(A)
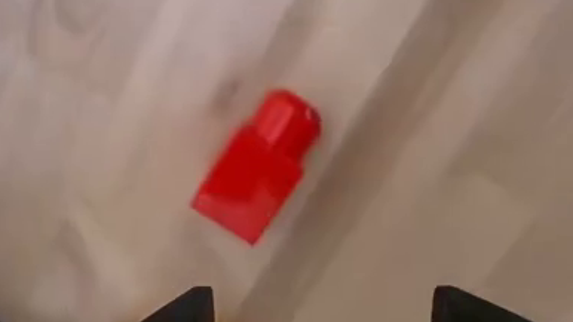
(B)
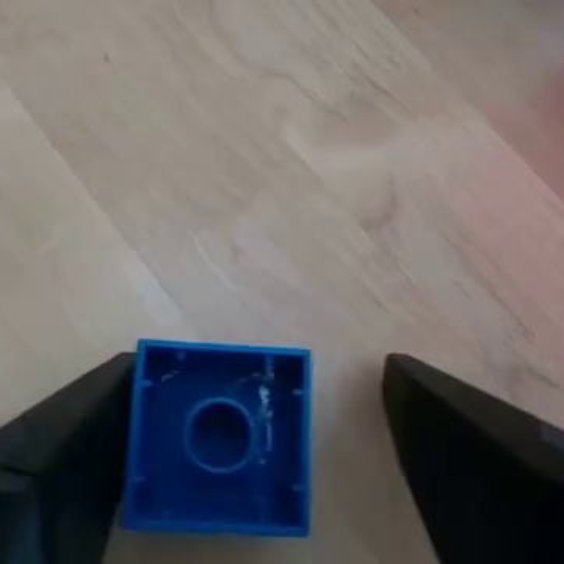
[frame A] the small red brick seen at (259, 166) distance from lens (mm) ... 183
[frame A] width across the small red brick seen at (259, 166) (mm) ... 31
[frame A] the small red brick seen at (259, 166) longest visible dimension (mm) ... 60
